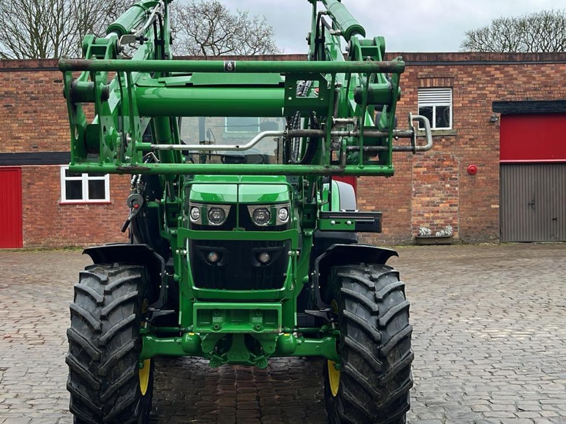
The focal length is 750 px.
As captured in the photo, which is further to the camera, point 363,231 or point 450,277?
point 450,277

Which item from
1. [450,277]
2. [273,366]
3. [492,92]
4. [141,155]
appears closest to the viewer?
[141,155]

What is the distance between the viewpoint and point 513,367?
728 cm

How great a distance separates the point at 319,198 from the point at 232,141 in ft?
2.87

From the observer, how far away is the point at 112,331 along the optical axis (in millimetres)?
4635

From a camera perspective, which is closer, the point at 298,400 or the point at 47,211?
the point at 298,400

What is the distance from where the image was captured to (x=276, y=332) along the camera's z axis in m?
4.71

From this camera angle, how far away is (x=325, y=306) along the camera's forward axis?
5519 millimetres

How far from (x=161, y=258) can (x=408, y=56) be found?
1753 centimetres

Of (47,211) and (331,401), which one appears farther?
(47,211)

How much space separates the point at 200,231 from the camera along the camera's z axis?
4.80 meters

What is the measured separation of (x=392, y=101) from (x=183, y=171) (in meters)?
1.36

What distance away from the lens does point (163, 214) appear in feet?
18.8

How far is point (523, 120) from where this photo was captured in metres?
22.2

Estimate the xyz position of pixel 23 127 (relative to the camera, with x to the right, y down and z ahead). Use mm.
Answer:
(-7413, -2423, 21107)

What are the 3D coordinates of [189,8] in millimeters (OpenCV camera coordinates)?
(-4413, -9547, 35212)

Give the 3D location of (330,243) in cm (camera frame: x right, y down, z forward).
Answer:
(39, 26, 628)

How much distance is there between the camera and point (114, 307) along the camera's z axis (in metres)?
4.71

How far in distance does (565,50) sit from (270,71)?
33403 millimetres

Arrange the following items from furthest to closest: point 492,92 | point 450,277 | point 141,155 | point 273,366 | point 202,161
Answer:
point 492,92 > point 450,277 > point 273,366 > point 202,161 > point 141,155

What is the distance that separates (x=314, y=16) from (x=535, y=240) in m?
17.8

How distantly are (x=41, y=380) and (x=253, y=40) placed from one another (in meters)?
29.8

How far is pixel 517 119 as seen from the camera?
22.2 meters
